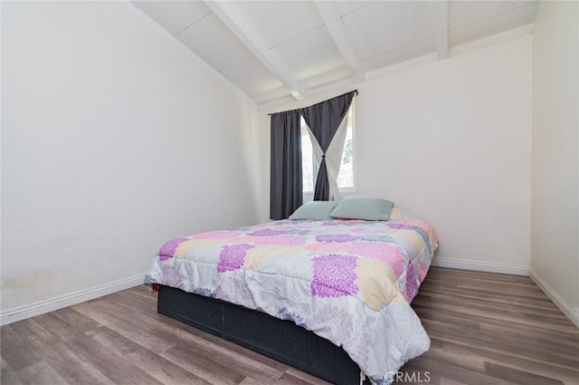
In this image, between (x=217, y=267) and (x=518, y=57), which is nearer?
(x=217, y=267)

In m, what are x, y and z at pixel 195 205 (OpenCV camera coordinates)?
(-1.20, 0.16, 3.14)

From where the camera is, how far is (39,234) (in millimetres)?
1902

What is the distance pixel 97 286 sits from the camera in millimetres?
2193

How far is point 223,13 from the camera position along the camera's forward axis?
245 cm

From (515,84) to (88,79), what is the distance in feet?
13.4

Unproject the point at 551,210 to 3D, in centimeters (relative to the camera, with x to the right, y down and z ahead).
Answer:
(207, 14, 193)

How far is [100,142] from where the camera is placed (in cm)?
228

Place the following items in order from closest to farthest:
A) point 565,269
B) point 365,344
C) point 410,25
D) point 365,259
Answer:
point 365,344, point 365,259, point 565,269, point 410,25

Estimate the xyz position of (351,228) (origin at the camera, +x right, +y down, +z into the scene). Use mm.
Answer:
(544, 318, 2146)

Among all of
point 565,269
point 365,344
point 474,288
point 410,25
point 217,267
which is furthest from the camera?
point 410,25

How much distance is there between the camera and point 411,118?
2.92 m

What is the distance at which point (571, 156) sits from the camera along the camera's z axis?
1634 millimetres

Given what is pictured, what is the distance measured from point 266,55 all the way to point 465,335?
3.25 meters

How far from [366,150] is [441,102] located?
0.96 meters

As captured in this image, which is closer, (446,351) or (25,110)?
(446,351)

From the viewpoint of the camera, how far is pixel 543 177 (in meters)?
2.08

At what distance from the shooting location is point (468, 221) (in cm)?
263

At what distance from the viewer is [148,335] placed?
1516 millimetres

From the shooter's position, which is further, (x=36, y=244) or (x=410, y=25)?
(x=410, y=25)

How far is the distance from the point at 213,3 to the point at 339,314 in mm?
2868

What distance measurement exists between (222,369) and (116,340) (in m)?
0.77

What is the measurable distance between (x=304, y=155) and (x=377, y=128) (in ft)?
3.71
